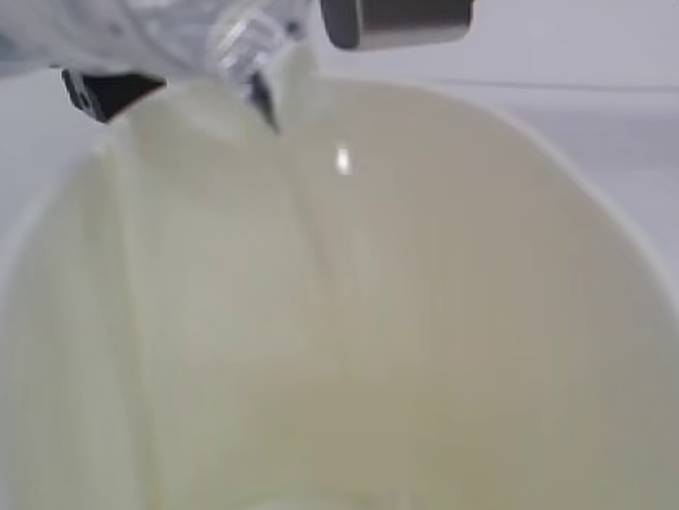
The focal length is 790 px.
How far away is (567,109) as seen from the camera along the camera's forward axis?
14.75 inches

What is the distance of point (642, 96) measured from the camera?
0.382 m

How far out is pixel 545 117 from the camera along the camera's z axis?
0.370 metres

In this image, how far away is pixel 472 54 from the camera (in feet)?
1.386

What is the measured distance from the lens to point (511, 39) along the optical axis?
1.425ft

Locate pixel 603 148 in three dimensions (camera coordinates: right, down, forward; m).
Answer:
(0.113, -0.046, 0.348)

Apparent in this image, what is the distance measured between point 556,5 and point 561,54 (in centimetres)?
6.3

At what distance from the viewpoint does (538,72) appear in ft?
1.324

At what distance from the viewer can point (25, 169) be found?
1.158 ft

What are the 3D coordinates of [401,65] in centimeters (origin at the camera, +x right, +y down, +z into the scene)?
(3.2, -10.0, 41.7)

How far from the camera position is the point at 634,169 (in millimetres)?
334

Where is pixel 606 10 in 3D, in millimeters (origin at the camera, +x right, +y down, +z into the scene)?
(152, -140, 459)

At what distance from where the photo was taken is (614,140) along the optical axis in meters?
0.352
